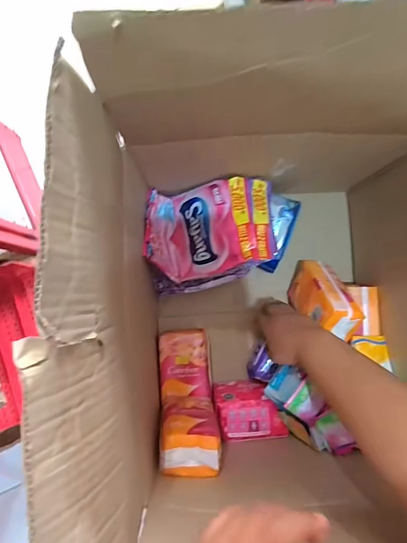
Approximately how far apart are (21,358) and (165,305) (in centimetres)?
68.9

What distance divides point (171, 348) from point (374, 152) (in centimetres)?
45.5

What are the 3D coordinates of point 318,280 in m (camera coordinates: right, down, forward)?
(0.185, 0.015, 0.548)

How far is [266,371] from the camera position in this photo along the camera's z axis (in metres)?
0.55

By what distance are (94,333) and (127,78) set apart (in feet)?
0.64

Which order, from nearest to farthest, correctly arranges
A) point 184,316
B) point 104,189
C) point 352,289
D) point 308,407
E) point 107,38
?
point 107,38 < point 104,189 < point 308,407 < point 352,289 < point 184,316

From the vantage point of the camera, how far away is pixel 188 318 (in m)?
0.92

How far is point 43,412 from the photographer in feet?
0.70

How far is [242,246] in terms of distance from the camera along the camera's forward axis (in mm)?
502

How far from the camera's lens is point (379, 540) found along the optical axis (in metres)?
0.32

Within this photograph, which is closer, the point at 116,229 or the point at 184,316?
the point at 116,229

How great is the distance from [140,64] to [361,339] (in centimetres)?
48.4

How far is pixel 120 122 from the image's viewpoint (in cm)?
31.8

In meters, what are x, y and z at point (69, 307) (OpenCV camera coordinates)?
(-0.092, 0.025, 0.233)

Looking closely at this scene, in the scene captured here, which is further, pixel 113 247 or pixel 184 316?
pixel 184 316

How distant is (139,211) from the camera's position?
0.50m

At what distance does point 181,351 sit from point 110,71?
1.356 ft

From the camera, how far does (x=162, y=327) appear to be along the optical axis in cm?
89.1

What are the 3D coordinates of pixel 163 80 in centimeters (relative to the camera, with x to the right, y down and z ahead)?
(-3.0, -14.7, 26.3)

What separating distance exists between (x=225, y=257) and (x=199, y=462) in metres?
0.27

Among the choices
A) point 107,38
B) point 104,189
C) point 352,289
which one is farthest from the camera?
point 352,289

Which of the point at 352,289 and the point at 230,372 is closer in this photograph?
the point at 352,289

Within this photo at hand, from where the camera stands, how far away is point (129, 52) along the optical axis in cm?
23.7
